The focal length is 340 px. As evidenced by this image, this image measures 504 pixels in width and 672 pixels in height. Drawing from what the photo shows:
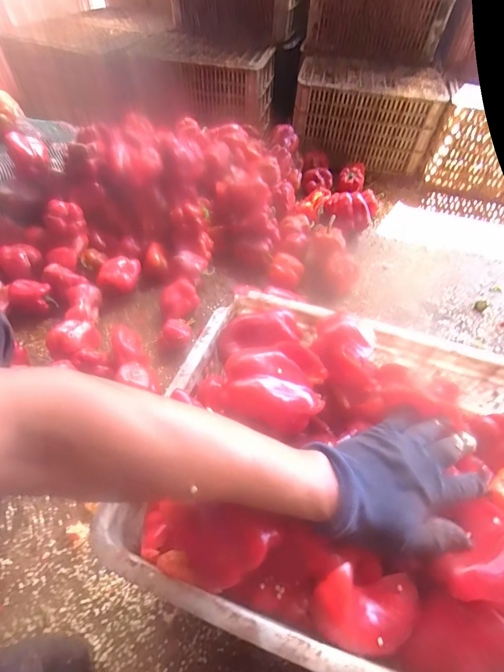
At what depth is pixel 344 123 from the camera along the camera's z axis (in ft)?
4.125

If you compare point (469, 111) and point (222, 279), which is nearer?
point (222, 279)

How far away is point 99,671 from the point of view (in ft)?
1.453

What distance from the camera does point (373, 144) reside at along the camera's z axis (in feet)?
4.249

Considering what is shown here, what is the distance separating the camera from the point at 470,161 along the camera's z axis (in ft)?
3.820

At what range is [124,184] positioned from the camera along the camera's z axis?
1.064 meters

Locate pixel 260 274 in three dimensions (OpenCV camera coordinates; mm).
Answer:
(23, -164, 894)

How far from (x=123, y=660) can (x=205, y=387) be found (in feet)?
1.294

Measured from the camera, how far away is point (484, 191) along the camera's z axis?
1.222m

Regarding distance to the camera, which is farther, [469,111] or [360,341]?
[469,111]

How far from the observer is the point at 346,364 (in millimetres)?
371

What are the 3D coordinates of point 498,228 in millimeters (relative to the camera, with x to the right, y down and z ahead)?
(824, -360, 1125)

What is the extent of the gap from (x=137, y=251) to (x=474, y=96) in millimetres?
1212

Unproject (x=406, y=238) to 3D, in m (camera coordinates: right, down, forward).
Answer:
(0.487, -0.307, 1.058)

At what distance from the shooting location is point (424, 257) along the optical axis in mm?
993

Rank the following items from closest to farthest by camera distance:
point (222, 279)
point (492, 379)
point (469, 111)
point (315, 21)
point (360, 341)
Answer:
point (360, 341) → point (492, 379) → point (222, 279) → point (469, 111) → point (315, 21)

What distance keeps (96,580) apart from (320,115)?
1.499 meters

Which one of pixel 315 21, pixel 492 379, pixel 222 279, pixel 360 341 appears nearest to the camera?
pixel 360 341

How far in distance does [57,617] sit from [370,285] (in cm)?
90.3

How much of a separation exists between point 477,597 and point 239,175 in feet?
3.752

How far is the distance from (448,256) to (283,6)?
1.248 meters

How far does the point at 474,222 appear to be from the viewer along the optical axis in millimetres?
1151
